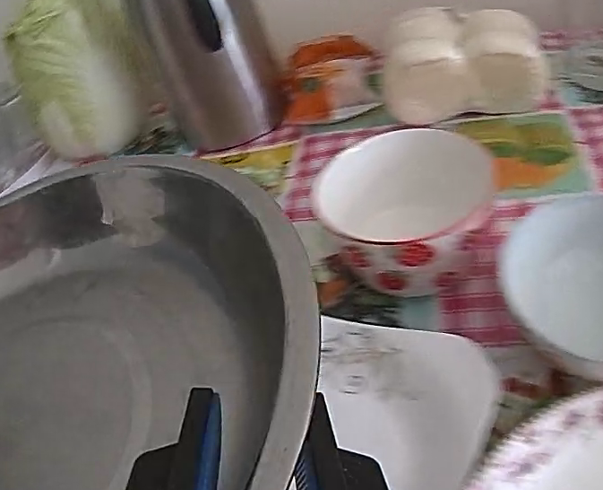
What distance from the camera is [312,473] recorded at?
0.09m

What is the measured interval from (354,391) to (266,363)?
16.5 centimetres

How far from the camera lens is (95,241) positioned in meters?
0.19

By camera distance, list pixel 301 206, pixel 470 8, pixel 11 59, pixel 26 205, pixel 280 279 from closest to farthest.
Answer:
pixel 280 279 → pixel 26 205 → pixel 301 206 → pixel 11 59 → pixel 470 8

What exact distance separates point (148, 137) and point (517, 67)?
1.350ft

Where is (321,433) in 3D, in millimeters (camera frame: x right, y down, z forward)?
(4, 34, 96)

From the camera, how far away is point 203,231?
165 mm

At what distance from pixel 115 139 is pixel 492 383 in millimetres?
494

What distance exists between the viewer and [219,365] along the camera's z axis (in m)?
0.15

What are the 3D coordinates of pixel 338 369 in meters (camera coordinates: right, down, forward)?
(0.021, 0.068, 0.298)

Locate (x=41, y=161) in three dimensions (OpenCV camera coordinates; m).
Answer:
(-0.329, -0.108, 0.642)

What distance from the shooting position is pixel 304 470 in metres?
0.09

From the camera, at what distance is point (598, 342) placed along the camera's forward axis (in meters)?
0.25

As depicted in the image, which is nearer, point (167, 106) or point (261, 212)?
point (261, 212)

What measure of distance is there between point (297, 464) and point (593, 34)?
1.574ft

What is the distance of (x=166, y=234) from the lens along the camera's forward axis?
17.8 centimetres

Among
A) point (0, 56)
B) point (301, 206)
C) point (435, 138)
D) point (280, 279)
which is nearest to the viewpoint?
point (280, 279)

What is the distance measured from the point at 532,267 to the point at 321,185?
13.8cm

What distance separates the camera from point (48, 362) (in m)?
0.17

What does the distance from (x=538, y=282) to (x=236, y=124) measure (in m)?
0.35

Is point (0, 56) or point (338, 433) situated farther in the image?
point (0, 56)

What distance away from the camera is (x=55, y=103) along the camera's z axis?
0.53 m

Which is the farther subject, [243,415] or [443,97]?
[443,97]
